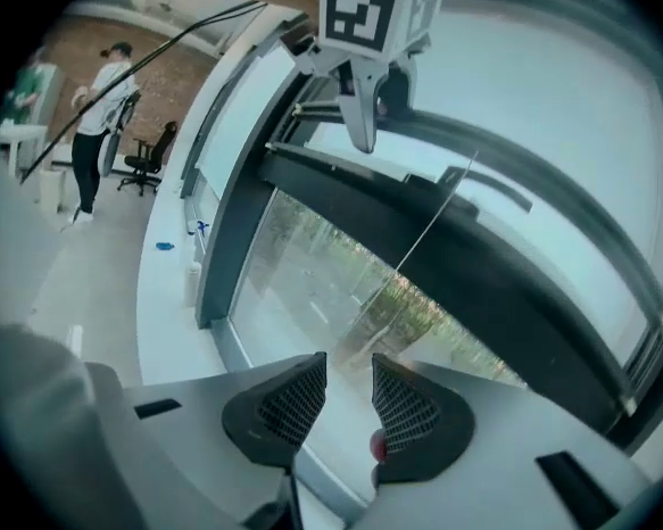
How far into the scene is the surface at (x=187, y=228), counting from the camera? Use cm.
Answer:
about 72.7 cm
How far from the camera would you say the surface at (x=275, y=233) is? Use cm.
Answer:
about 50.1 cm
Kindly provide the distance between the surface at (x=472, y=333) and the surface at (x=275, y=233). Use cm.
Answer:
about 50.7 cm
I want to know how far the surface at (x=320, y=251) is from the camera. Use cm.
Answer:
about 39.8 cm
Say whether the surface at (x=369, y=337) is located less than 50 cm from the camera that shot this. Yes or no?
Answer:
yes
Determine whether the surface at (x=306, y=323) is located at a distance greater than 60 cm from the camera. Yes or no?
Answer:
no
